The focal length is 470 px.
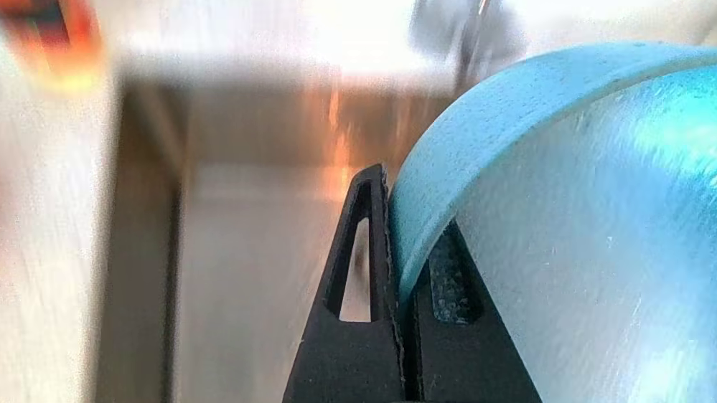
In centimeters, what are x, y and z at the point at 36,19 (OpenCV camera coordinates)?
(-17.5, -9.9, 24.5)

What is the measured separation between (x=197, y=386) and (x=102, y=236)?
23.0 cm

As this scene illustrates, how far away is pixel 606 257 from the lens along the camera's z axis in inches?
6.08

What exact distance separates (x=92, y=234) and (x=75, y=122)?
0.267 feet

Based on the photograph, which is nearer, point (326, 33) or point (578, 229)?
point (578, 229)

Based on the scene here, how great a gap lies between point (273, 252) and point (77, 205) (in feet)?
0.807

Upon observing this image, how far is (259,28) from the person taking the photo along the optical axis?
1.204ft

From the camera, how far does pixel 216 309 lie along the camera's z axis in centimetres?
48.6

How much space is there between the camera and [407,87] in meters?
0.389

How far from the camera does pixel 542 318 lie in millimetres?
154

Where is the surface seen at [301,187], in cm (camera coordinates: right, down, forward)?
(-6.6, -1.6, 53.5)

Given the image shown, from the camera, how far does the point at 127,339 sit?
32.0cm

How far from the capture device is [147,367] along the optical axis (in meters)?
0.361

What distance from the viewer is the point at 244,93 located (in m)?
0.374

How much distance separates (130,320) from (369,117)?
0.845ft

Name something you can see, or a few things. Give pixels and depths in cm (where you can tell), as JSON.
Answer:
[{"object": "orange bottle", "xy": [49, 2], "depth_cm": 24.2}, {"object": "wall", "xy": [396, 225]}, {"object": "bowl", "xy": [600, 239], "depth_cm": 15.3}]

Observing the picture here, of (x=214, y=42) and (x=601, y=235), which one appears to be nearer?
(x=601, y=235)

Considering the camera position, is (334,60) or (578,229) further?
(334,60)
